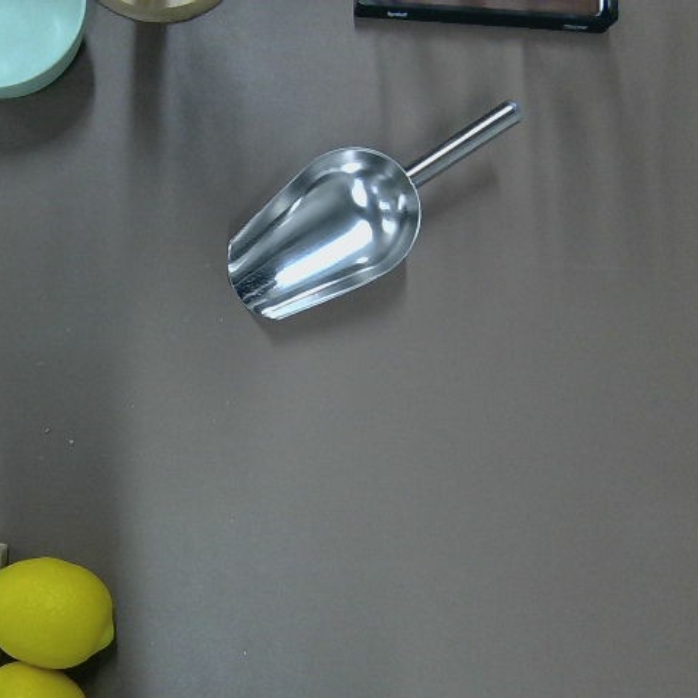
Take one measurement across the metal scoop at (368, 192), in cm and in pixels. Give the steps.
Real size ≈ 8.8 cm
Edge pixels: (330, 151), (414, 240)
Size in the image = √((414 − 330)² + (240 − 151)²) = 122 px
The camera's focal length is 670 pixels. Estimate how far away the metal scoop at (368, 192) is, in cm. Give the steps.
Depth = focal length × real size ÷ size in the image = 670 × 8.8 ÷ 122 = 48.3 cm
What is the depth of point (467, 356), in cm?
51.2
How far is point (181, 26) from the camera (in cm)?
53.1
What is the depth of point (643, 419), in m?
0.513
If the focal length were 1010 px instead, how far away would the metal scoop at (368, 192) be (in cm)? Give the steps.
Depth = focal length × real size ÷ size in the image = 1010 × 8.8 ÷ 122 = 72.9 cm
